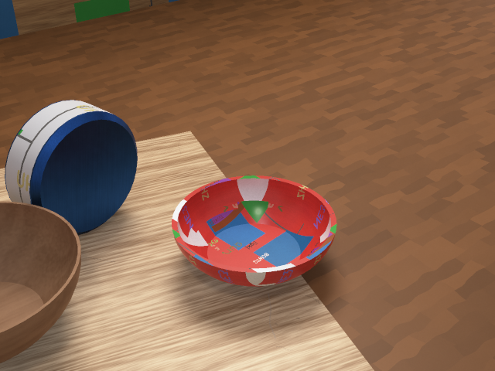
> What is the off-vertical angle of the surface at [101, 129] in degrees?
0
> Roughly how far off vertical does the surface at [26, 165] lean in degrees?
30
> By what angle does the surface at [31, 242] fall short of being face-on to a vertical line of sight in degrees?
59
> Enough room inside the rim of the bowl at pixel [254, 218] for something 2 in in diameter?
yes
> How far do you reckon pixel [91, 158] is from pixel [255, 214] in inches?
4
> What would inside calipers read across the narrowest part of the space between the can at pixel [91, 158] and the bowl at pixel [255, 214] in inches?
2
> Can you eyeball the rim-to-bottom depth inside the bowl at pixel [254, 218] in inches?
1
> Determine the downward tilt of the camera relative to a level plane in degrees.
33
